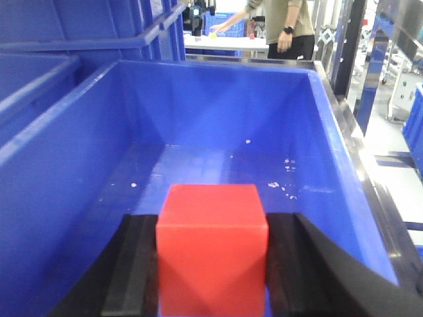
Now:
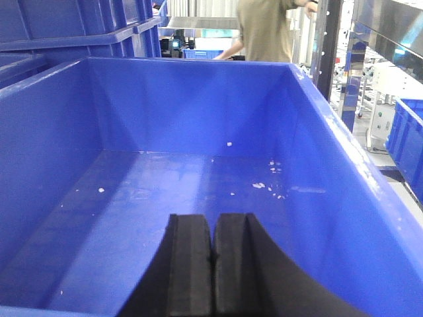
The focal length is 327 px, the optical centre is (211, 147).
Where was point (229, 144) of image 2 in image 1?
[248, 141]
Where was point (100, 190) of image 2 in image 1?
[133, 185]
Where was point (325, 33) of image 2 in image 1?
[349, 20]
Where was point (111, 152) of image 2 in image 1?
[140, 145]
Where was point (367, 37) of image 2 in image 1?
[390, 31]
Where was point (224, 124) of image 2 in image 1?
[244, 124]
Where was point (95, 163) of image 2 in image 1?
[126, 156]
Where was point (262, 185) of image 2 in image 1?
[277, 185]
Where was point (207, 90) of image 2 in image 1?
[229, 93]
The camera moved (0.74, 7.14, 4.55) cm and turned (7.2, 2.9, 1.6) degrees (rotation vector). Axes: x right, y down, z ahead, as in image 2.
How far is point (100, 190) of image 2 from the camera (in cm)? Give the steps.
In image 1: (133, 185)
Lens distortion: small
Corrected for the turn = (133, 185) rotated by (-7.2, -2.9, -1.6) degrees = (115, 231)
Shift in y = 231 - 190 = 41 px
Pixels from centre = 231 - 147 = 84 px
Depth = (focal length * move down - pixels from centre * move ahead) / shift = (327 * 7.14 - 84 * 4.55) / 41 = (2334.78 - 382.2) / 41 = 1952.58 / 41 = 47.6 cm
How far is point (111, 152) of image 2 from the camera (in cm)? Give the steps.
In image 1: (140, 145)
Lens distortion: small
Corrected for the turn = (140, 145) rotated by (-7.2, -2.9, -1.6) degrees = (122, 189)
Shift in y = 189 - 152 = 37 px
Pixels from centre = 189 - 147 = 42 px
Depth = (focal length * move down - pixels from centre * move ahead) / shift = (327 * 7.14 - 42 * 4.55) / 37 = (2334.78 - 191.1) / 37 = 2143.68 / 37 = 57.9 cm
